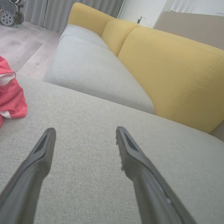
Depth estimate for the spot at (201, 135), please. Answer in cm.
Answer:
About 65.8 cm.
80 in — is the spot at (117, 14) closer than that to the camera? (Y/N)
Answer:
N
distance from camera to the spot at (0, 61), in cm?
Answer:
Depth: 26.6 cm.
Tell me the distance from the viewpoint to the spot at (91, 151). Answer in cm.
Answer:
It's 28.7 cm away.
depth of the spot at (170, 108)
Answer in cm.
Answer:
It's 80.8 cm away.
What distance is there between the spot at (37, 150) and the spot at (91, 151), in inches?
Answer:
Somewhere around 8.5 in.
